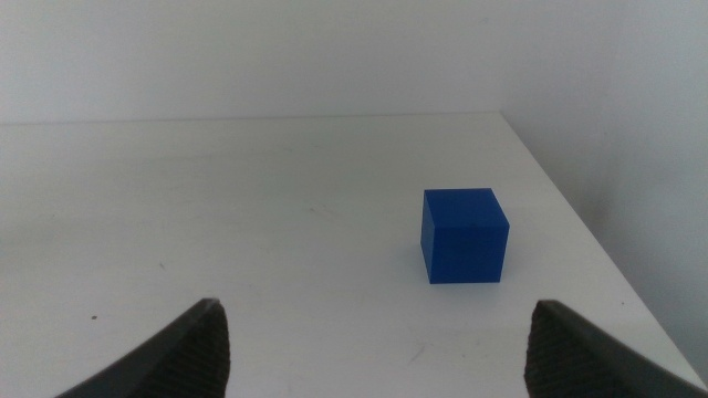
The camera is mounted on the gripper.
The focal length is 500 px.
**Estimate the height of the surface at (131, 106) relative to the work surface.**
1.5 cm.

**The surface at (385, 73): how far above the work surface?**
5.3 cm.

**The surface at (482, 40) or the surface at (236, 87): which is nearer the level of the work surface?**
The surface at (236, 87).

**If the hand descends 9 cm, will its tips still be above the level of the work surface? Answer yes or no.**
Yes.

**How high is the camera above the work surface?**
24.7 cm.

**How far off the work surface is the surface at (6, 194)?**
0.0 cm.

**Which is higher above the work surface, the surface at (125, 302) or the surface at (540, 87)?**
The surface at (540, 87).

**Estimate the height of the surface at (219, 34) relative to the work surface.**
10.1 cm.

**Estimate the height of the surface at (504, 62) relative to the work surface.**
6.4 cm.

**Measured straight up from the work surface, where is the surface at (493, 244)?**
3.7 cm.

